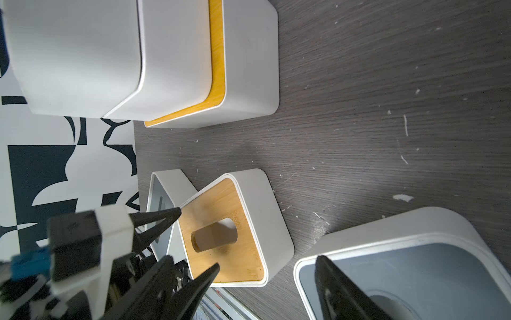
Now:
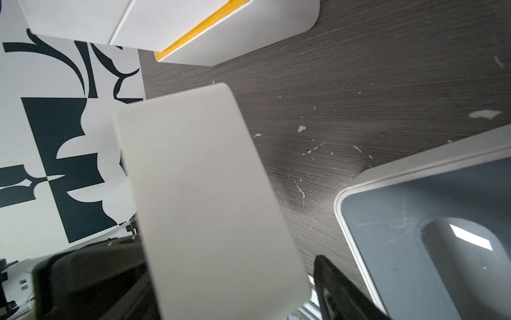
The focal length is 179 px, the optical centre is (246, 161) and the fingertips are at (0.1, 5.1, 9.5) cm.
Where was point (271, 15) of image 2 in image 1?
[238, 110]
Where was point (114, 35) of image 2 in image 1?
[106, 114]
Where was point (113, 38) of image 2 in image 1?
[106, 116]
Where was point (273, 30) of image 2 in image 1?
[243, 114]
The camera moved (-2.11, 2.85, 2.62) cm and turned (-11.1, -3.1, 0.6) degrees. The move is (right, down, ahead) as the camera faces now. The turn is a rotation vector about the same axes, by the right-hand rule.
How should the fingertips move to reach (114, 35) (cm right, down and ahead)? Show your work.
Same point in image 1: (106, 114)
Lens distortion: small, but non-square pixels can throw off triangulation
Estimated depth: about 17.5 cm
Right of the camera: about -12.9 cm
Down from the camera: about -11.5 cm
Offset = (right, down, depth) - fingertips = (-12.9, -11.5, 17.5) - (0.1, 5.1, 9.5) = (-13.0, -16.6, 8.0) cm
Is that point where the fingertips would close? no
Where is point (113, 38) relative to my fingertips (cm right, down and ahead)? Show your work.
Same point in image 1: (106, 116)
Lens distortion: small, but non-square pixels can throw off triangulation
Estimated depth: about 18.2 cm
Right of the camera: about -13.5 cm
Down from the camera: about -11.7 cm
Offset = (right, down, depth) - fingertips = (-13.5, -11.7, 18.2) - (0.1, 5.1, 9.5) = (-13.6, -16.8, 8.7) cm
Is that point where the fingertips would close? no
